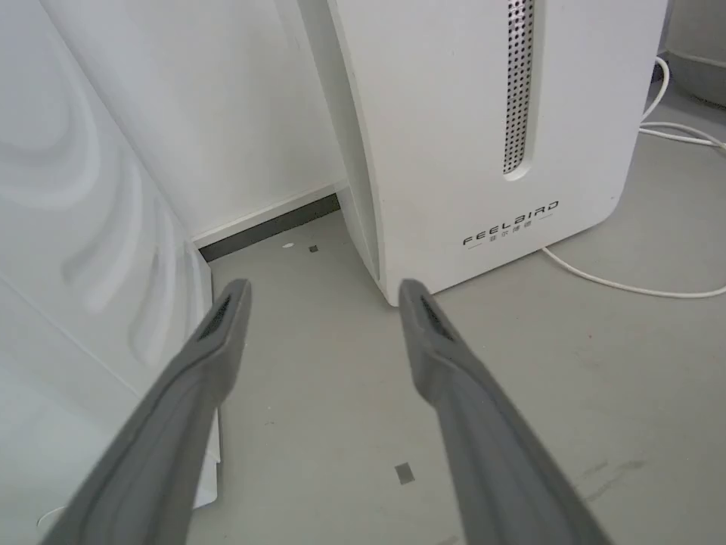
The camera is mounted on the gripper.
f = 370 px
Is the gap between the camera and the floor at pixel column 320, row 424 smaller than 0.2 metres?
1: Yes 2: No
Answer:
2
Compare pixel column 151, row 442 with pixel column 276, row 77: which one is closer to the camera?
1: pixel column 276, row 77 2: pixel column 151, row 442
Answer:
2
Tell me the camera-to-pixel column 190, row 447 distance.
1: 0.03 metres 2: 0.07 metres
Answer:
2
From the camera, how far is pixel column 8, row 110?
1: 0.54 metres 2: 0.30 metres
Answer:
2
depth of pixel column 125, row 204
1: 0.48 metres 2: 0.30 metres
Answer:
1
